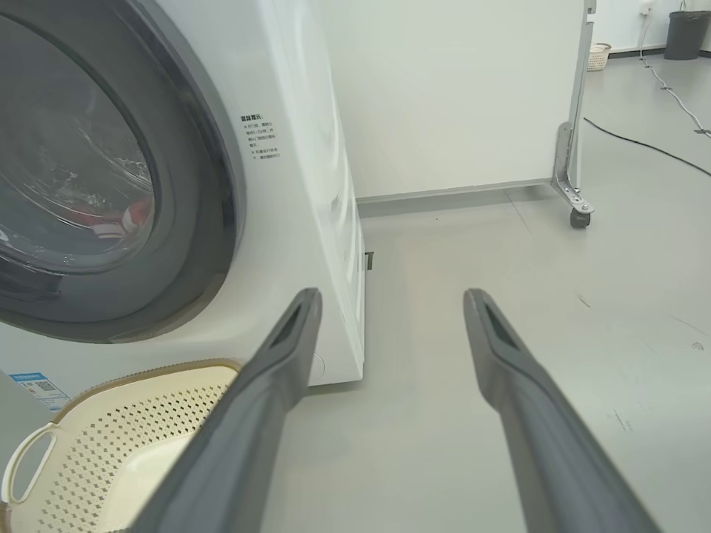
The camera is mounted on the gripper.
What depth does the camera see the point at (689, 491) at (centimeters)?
The point at (689, 491) lies at roughly 40.7cm from the camera.
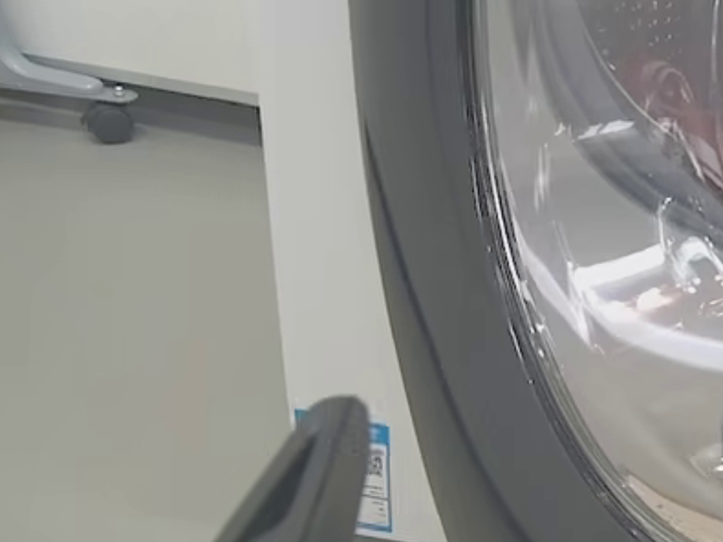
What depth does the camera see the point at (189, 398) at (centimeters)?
The point at (189, 398) lies at roughly 81.8cm from the camera.
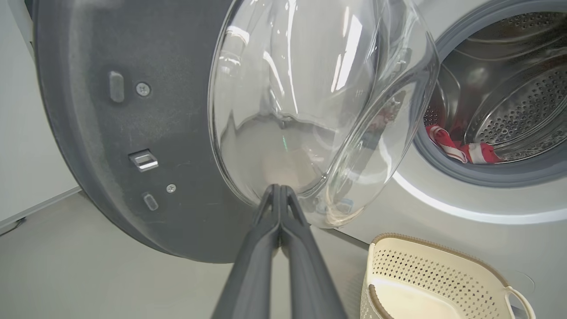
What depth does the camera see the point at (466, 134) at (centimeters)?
The point at (466, 134) lies at roughly 66.0cm from the camera.
